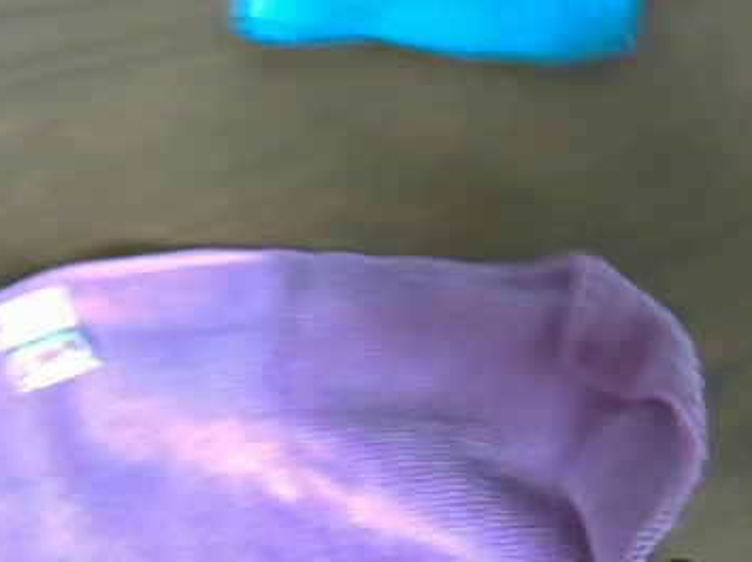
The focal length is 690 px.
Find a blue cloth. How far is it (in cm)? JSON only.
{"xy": [484, 22], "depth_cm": 24.3}
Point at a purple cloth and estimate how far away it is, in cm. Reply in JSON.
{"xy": [352, 482], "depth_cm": 21.6}
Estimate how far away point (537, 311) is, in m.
0.222
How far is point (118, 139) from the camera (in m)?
0.255
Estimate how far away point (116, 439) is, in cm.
22.6
